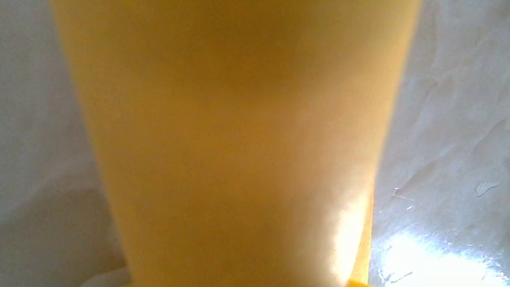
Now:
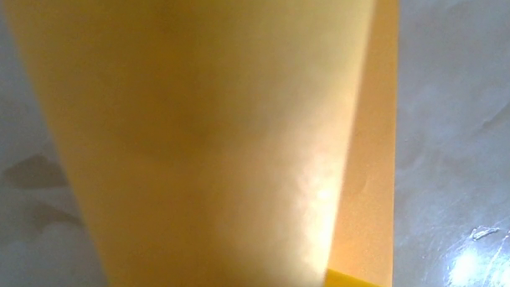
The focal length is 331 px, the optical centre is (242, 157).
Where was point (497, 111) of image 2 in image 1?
[404, 180]
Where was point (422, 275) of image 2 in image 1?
out of view
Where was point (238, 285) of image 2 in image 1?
out of view
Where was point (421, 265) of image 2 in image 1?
out of view
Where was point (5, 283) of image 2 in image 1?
out of view
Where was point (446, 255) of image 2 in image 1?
out of view
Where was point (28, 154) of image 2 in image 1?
out of view
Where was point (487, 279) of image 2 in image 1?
out of view
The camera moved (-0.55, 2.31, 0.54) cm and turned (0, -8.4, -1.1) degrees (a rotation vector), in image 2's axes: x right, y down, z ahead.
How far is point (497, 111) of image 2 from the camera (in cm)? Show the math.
Match in image 1: (404, 180)
Lens distortion: small
Without the rotation = (404, 180) rotated by (0, 8.4, 1.1) degrees = (469, 186)
Parallax in y = 186 - 111 = 75 px
Pixels from centre = 186 - 157 = 29 px
Depth = (focal length · move down - pixels from centre · move ahead) / parallax = (331 · 2.31 - 29 · 0.54) / 75 = (764.61 - 15.66) / 75 = 748.95 / 75 = 10.0 cm
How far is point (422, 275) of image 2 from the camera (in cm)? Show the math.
Match in image 1: out of view, so can't triangulate
Depth ≈ 12.0 cm
